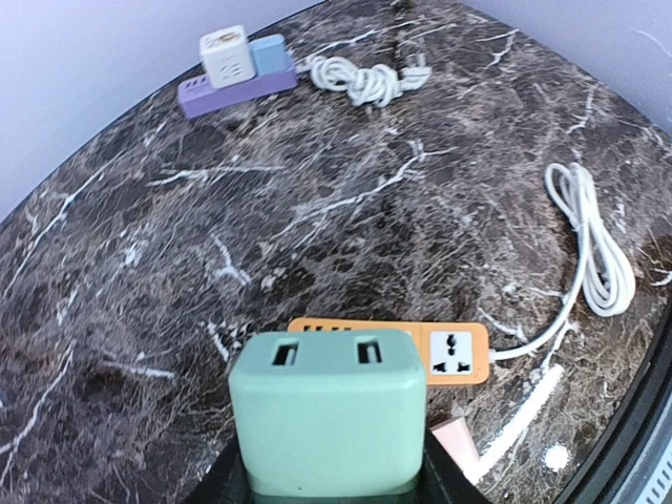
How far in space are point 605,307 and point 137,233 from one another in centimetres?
48.7

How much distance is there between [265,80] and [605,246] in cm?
43.3

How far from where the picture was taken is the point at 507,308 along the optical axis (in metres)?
0.299

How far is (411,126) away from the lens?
0.400 m

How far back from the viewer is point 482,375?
0.814ft

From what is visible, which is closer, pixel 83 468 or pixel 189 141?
pixel 83 468

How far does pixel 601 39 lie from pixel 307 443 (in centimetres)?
74.9

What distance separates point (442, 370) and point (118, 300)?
316 mm

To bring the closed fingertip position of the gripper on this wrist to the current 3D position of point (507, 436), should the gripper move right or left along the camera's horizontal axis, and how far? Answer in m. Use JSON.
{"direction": "right", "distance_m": 0.149}

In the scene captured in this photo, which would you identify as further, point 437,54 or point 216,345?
point 437,54

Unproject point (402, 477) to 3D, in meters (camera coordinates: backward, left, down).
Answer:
(-0.067, -0.017, 0.049)

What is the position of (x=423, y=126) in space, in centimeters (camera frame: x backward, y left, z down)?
(-40.0, -11.4, -15.0)

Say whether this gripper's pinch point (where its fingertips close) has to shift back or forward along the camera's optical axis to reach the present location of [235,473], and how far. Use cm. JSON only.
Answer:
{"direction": "back", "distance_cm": 2.3}

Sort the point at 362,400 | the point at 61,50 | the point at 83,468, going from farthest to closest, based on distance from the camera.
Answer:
the point at 61,50 → the point at 83,468 → the point at 362,400

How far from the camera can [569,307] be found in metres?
0.276

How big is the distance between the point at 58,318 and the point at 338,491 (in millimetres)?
400

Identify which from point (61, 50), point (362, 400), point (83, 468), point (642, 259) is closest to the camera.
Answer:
point (362, 400)

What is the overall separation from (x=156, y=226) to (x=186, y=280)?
8.1cm

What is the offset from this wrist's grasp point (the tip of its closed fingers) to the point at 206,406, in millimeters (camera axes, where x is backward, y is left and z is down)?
(-188, 107, 79)

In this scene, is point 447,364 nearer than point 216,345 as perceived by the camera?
Yes

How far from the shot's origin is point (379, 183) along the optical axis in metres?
0.367

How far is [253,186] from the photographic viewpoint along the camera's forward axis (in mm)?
377

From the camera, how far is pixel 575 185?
0.312 metres

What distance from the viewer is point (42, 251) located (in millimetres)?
366

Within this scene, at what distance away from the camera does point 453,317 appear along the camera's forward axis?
300mm

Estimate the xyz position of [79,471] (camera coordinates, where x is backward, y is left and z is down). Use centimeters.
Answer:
(-25.2, 24.6, 21.6)

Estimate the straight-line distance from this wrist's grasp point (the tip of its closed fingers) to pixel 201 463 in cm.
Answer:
23.6
